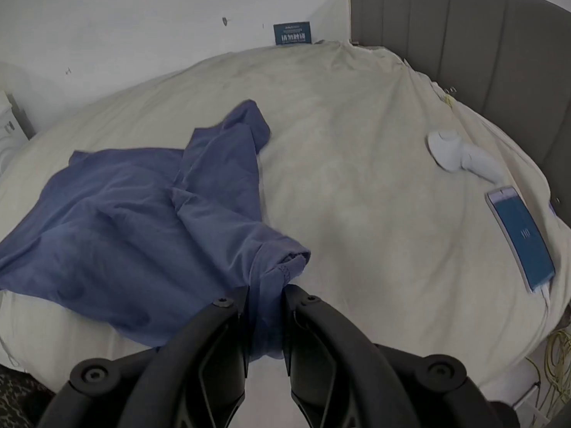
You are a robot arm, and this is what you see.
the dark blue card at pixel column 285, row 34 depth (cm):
88.5
